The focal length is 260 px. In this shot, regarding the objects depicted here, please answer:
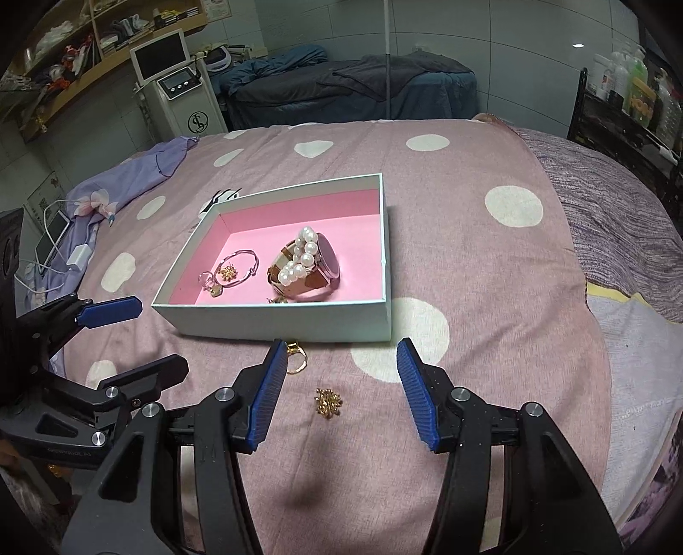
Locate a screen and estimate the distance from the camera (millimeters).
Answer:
[170, 80], 916 millimeters

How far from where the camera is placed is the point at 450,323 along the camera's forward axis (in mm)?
172

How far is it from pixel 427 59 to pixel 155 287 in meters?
1.114

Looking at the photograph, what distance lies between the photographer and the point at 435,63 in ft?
2.321

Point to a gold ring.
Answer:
(296, 355)

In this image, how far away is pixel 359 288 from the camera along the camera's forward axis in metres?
0.215

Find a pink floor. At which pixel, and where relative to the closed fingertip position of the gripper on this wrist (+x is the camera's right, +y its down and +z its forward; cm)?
(273, 213), offset (-7.7, -10.8, 15.7)

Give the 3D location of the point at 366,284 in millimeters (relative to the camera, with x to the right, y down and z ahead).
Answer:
(22, 7, 216)

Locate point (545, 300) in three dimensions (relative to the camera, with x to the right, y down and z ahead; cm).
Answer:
(15.9, 1.9, 15.7)

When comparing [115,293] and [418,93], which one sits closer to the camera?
[115,293]

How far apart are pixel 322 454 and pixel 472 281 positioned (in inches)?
6.59

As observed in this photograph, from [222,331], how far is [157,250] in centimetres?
22.1

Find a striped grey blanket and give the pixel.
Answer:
(607, 213)

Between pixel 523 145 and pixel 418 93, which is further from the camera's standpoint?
pixel 418 93

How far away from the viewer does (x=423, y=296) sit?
19.5 centimetres

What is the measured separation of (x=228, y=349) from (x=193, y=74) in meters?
1.622

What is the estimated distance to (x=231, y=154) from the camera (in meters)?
0.481

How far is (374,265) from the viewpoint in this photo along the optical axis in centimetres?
22.8

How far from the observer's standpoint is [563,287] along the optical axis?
0.513 feet

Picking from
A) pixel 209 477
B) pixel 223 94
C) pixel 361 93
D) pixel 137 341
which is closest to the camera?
pixel 209 477

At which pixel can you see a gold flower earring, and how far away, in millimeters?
(227, 273), 259 millimeters

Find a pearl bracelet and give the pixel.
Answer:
(300, 255)

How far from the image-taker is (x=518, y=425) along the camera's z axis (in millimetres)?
59
